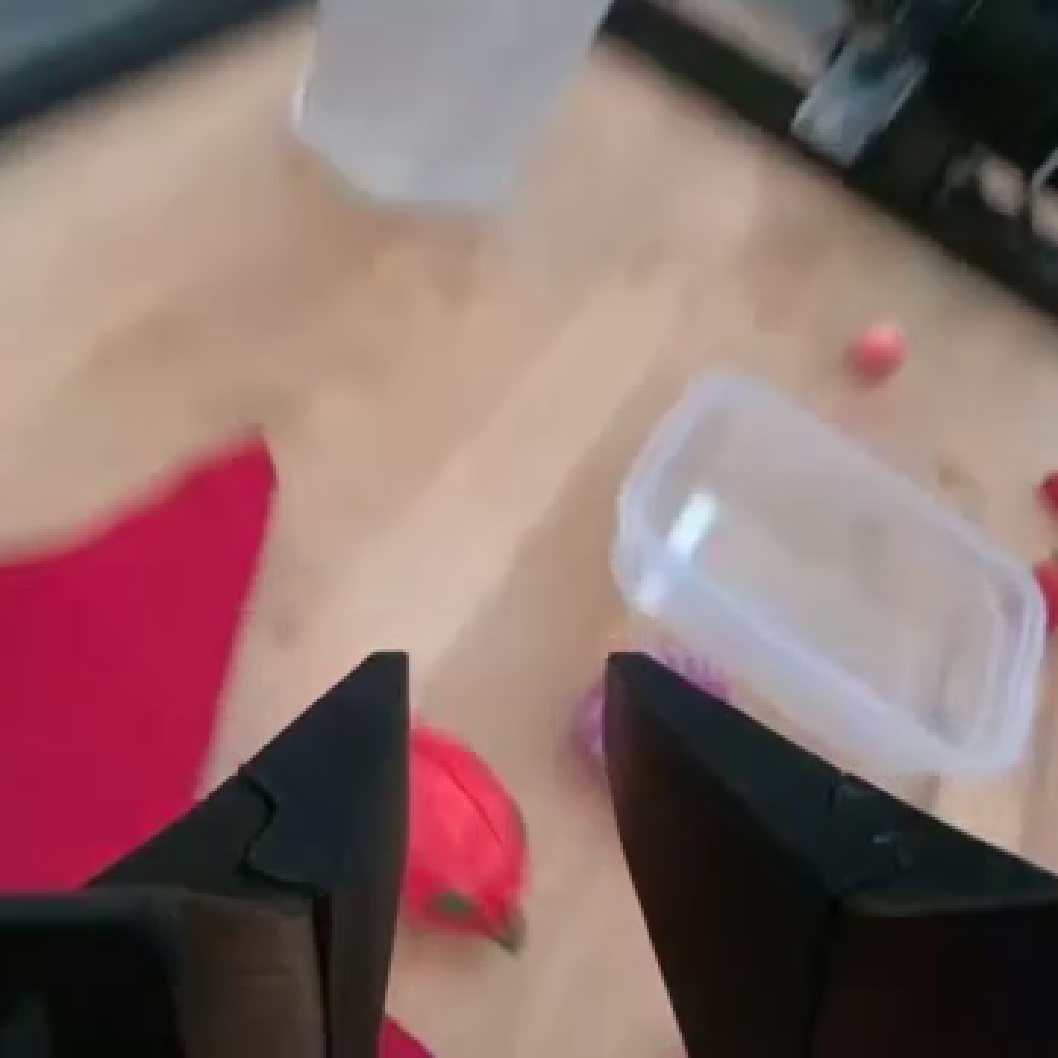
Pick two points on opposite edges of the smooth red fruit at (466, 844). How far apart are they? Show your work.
Physical size ≈ 5.2 cm
Edges: (463, 931), (471, 752)
Apparent size = √((471 − 463)² + (931 − 752)²) = 179 px
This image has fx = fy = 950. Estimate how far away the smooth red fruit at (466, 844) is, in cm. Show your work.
Distance = focal length × physical size ÷ apparent size = 950 × 5.2 ÷ 179 = 27.6 cm
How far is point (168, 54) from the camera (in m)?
0.496
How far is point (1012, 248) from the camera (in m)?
0.625
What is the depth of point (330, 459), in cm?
38.7
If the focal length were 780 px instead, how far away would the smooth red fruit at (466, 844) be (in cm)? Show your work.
Distance = focal length × physical size ÷ apparent size = 780 × 5.2 ÷ 179 = 22.7 cm
